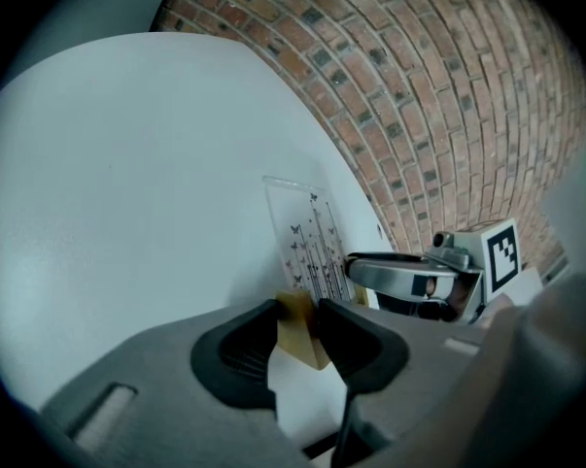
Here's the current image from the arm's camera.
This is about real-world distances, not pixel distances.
A straight line from the spot at pixel (409, 138) to the spot at pixel (342, 303) would be 480 millimetres long.
Relative to the camera, the spot at pixel (409, 138) sits at a depth of 298 millimetres.
Seen from the camera, the spot at pixel (342, 303) lies at a depth of 83 millimetres.
Seen from the camera, the spot at pixel (346, 195) lies at a depth of 325 millimetres.
Between the spot at pixel (185, 155) and the spot at pixel (183, 172), the distance is 16 millimetres.
Looking through the camera, the spot at pixel (185, 155) is about 94 millimetres away.
